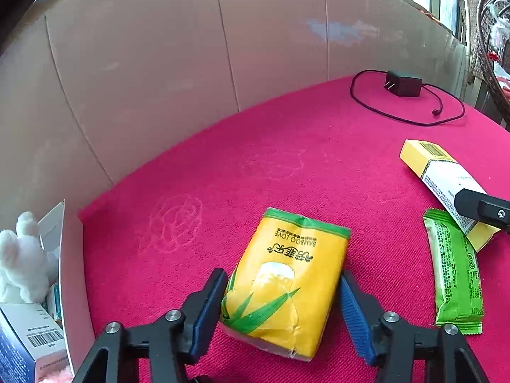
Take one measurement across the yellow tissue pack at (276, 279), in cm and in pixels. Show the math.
Physical span ~ 4.8 cm
Opposite edges: (236, 267), (333, 297)
Span in pixels = sqrt((333 - 236)**2 + (297 - 267)**2) = 102 px
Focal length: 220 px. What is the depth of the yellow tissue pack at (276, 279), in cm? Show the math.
Depth = focal length * physical span / span in pixels = 220 * 4.8 / 102 = 10.4 cm
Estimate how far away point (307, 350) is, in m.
0.081
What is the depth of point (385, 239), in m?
0.143
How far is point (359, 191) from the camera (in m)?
0.172
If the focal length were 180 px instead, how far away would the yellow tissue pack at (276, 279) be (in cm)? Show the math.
Depth = focal length * physical span / span in pixels = 180 * 4.8 / 102 = 8.5 cm
